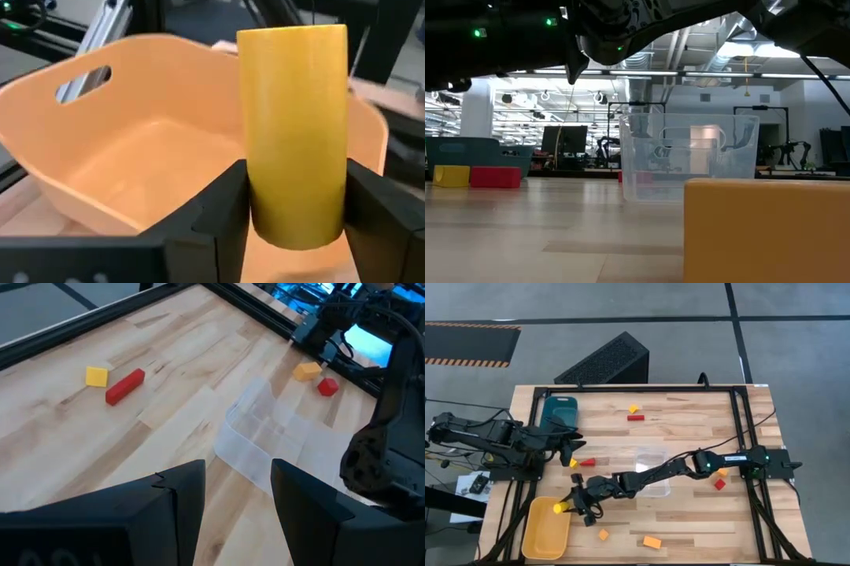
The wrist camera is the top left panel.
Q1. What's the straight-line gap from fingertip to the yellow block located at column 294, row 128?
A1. About 1.3 inches.

